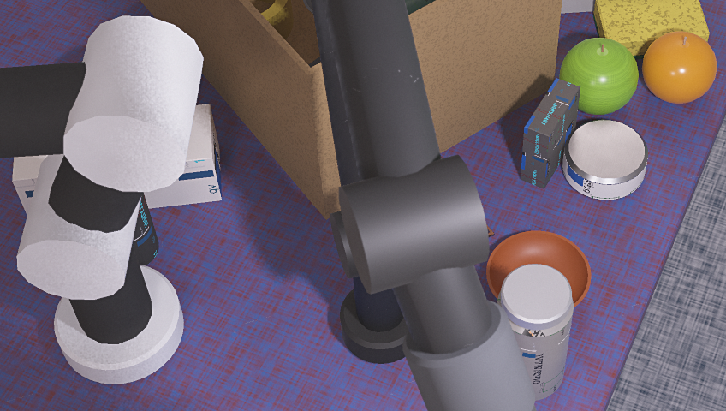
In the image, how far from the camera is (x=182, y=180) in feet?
4.404

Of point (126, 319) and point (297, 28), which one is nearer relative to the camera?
point (126, 319)

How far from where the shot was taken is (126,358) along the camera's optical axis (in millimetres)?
1229

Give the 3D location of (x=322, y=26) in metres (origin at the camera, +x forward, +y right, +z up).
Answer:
(0.977, -0.030, 0.133)

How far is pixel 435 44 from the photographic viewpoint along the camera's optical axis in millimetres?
1261

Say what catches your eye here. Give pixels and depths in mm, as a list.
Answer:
- can (604, 159): 1339 mm
- box (549, 133): 1297 mm

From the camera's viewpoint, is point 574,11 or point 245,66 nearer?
point 245,66

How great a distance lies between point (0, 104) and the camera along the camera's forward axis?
988 millimetres

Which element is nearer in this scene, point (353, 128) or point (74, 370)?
point (353, 128)

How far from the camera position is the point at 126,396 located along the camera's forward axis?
1.245 m

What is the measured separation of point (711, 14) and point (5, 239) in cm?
81.9

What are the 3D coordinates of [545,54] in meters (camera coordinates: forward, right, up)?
(1.390, 0.193, 0.159)

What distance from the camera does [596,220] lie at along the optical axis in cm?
133.8

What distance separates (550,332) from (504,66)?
0.346m

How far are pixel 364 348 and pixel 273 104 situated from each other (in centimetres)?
26.4

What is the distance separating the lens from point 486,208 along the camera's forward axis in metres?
1.354

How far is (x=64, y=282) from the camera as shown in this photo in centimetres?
112.8

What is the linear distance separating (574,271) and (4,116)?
58.0cm
